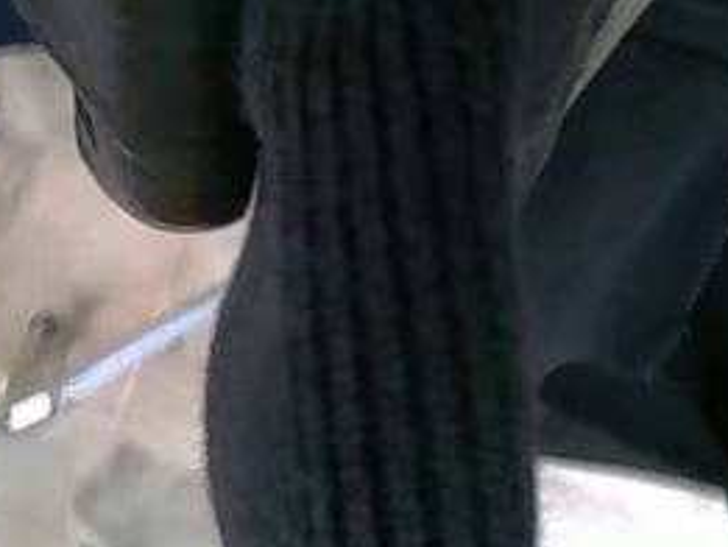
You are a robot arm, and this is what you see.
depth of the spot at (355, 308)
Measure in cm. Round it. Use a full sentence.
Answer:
The depth of the spot at (355, 308) is 6 cm.
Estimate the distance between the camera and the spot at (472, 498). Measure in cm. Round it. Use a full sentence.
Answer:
From the viewpoint of this photo, the spot at (472, 498) is 7 cm away.
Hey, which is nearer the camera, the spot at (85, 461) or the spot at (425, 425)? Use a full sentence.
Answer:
Between the spot at (425, 425) and the spot at (85, 461), the nearer to the camera turns out to be the spot at (425, 425).
